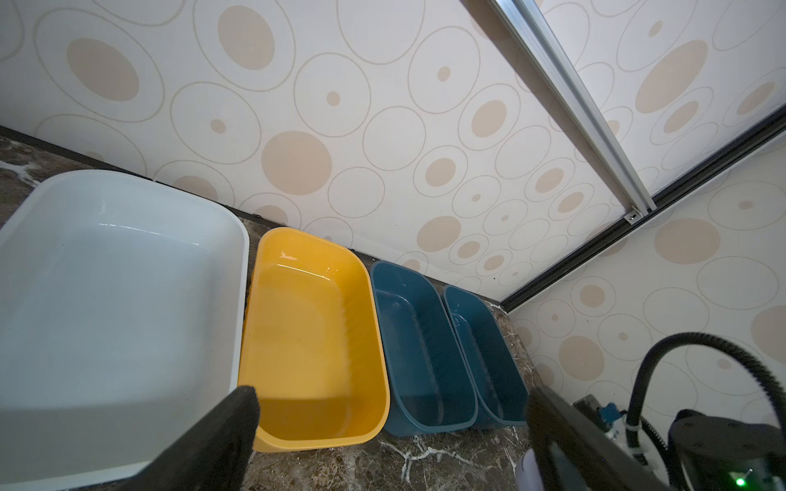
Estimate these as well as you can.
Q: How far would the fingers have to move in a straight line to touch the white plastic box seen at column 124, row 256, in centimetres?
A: 34
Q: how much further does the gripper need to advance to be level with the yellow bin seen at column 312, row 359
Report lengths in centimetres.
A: 19
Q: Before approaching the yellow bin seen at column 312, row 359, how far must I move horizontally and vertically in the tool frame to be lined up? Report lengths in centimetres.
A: 10 to the left, 19 down
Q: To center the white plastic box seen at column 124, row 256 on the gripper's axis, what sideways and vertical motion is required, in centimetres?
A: 28 to the left, 5 down
